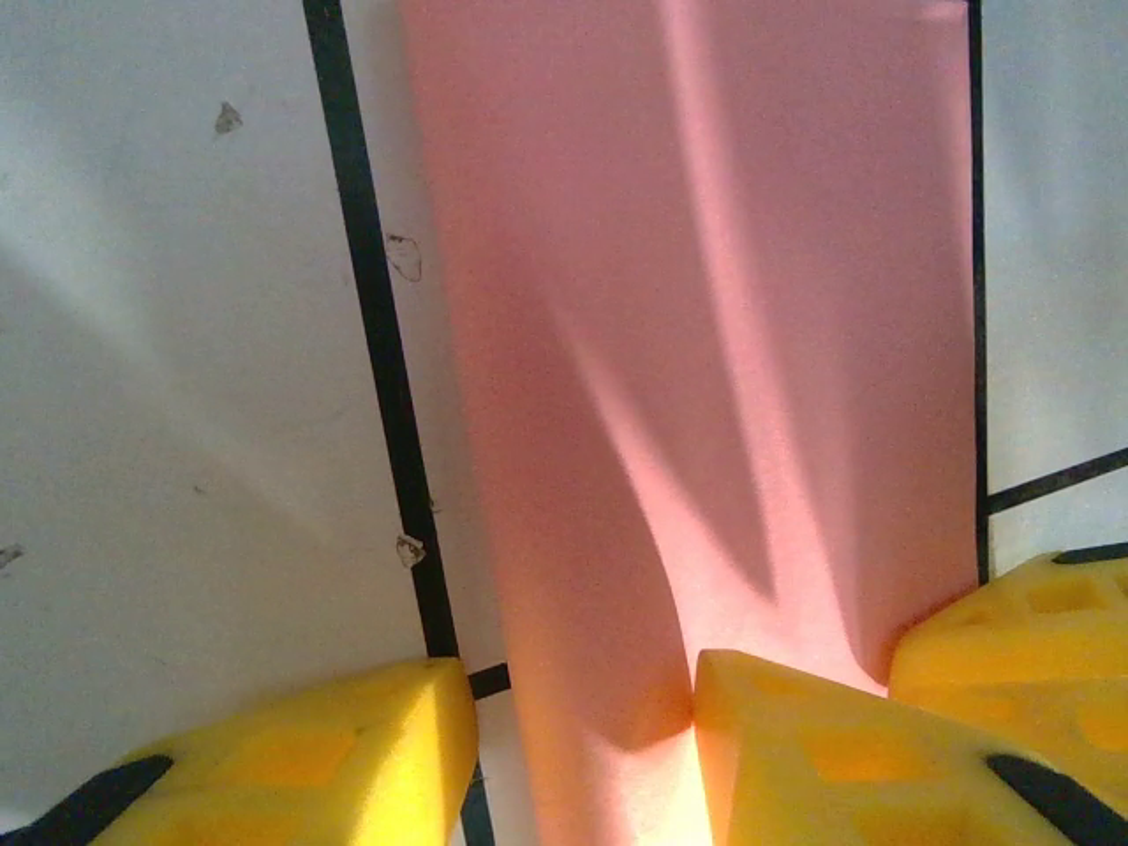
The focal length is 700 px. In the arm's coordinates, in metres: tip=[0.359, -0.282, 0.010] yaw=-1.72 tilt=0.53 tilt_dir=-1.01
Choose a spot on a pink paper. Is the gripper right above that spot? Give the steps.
Pink paper: pixel (702, 203)
Spot straight below the gripper: (563, 673)
Gap right in the image ~ 0.020 m
Gap up in the image ~ 0.064 m
Image right, in the arm's axes = (cos(yaw), sin(yaw)) = (cos(-1.72), sin(-1.72)) = (-0.149, -0.989)
Image up, in the arm's axes = (-sin(yaw), cos(yaw)) = (0.989, -0.149)
Move = gap right * image right + gap up * image up = 0.020 * (-0.149, -0.989) + 0.064 * (0.989, -0.149) = (0.060, -0.029) m
Target = tip + move = (0.359, -0.282) + (0.060, -0.029) = (0.419, -0.311) m
Length of the move = sqrt(0.060**2 + (-0.029)**2) = 0.067 m
Lined up (within 0.02 m)? 0.067 >= 0.02, so no
